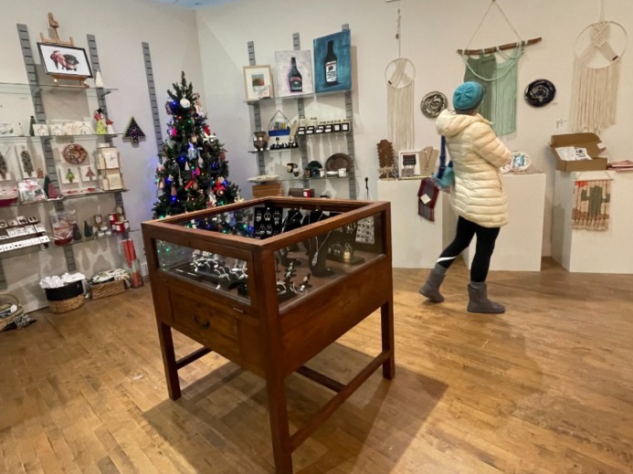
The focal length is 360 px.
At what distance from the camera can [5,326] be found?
2.79 m

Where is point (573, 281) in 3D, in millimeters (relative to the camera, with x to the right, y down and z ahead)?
(2124, 357, 3182)

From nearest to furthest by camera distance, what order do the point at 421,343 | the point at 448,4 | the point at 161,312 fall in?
the point at 161,312, the point at 421,343, the point at 448,4

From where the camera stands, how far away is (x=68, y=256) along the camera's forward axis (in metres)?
3.28

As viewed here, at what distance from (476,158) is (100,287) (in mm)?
3390

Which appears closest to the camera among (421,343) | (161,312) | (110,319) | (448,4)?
(161,312)

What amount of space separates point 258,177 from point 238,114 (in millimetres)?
913

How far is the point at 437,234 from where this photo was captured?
3.56 metres

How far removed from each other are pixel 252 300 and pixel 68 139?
3003mm

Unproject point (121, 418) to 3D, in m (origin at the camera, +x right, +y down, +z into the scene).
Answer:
(-0.99, 0.92, 1.80)

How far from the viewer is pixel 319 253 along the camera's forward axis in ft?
5.13

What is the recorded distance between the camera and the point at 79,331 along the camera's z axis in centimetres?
271

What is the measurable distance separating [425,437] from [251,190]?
3.31m

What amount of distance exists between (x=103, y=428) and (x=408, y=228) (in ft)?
9.60

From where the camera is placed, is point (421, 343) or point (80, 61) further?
point (80, 61)

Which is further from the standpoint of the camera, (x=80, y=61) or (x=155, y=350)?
(x=80, y=61)

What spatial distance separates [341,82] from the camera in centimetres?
369

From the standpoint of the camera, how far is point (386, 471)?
1.49 m

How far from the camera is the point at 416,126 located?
12.4 ft

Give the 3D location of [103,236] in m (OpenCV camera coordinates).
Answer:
(-2.12, -0.02, 3.40)

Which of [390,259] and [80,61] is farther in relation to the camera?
[80,61]

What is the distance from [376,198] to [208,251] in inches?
113

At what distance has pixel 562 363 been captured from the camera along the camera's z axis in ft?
6.97
